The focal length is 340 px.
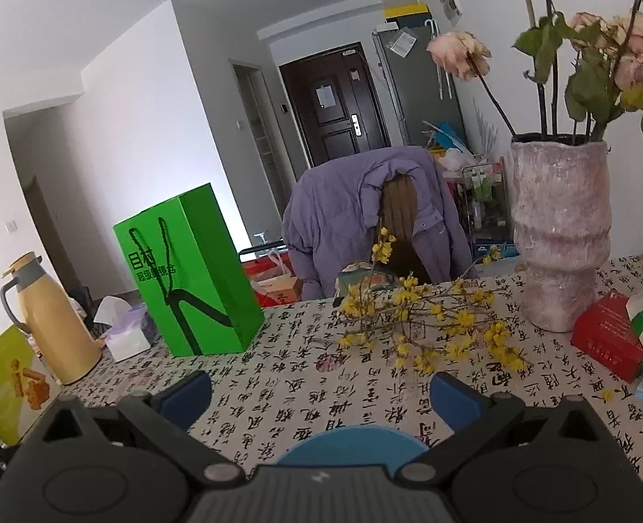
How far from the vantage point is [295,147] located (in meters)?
4.58

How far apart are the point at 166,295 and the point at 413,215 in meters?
0.79

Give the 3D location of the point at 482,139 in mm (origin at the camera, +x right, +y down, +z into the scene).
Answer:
(1109, -872, 2035)

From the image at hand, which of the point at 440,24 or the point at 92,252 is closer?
the point at 440,24

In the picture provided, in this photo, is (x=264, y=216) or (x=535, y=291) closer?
(x=535, y=291)

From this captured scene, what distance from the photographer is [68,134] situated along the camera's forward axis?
2.89 metres

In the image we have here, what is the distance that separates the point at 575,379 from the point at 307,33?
16.882ft

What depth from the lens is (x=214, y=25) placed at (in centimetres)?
282.7

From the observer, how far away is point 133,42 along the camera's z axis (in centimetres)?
233.9

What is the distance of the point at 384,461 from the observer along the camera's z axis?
0.801 feet

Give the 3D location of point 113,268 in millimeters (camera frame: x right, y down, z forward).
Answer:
(-2581, 29, 3585)

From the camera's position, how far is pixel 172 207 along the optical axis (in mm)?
469

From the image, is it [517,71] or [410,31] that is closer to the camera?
[517,71]

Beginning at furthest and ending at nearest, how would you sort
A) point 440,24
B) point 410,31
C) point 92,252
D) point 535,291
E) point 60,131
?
point 92,252, point 60,131, point 410,31, point 440,24, point 535,291

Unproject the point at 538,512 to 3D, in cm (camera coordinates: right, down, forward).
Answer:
(3.7, 4.1, 3.5)

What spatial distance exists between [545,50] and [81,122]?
413.8cm

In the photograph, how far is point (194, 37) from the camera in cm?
248.8

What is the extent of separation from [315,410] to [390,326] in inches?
7.20

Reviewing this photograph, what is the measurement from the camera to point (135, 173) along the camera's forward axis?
2.96 metres

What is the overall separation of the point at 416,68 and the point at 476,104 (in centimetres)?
83.3

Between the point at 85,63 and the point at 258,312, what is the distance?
151.15 inches

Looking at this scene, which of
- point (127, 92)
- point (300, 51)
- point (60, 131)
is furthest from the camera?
point (300, 51)

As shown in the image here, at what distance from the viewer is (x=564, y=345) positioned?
1.114 ft
